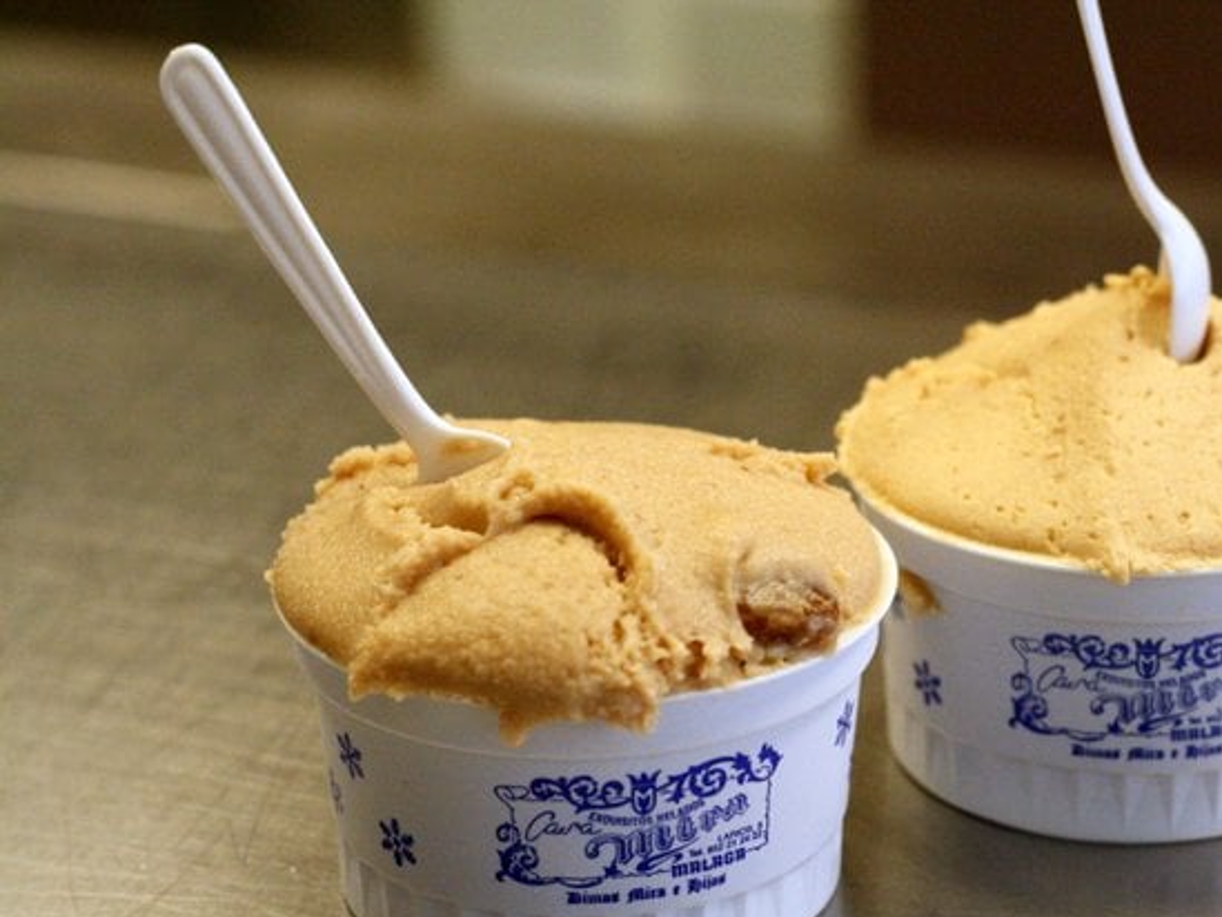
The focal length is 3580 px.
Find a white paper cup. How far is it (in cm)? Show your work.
Pixel: (595, 822)
Edges: (341, 853), (844, 795)
Size in the image = √((844 - 341)² + (853 - 795)²) = 506 px
Actual size ≈ 7.1 cm
Depth = focal length × actual size / size in the image = 3580 × 7.1 / 506 = 50.2 cm
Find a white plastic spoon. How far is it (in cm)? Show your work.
Pixel: (308, 259)
Edges: (170, 58), (455, 472)
Size in the image = √((455 - 170)² + (472 - 58)²) = 503 px
Actual size ≈ 6.9 cm
Depth = focal length × actual size / size in the image = 3580 × 6.9 / 503 = 49.1 cm
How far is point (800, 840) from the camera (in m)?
0.52
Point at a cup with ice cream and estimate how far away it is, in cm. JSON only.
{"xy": [1140, 559], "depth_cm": 52.7}
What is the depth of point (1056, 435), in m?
0.55
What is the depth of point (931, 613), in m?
0.55
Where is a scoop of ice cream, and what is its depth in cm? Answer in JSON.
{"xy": [1149, 437], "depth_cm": 54.1}
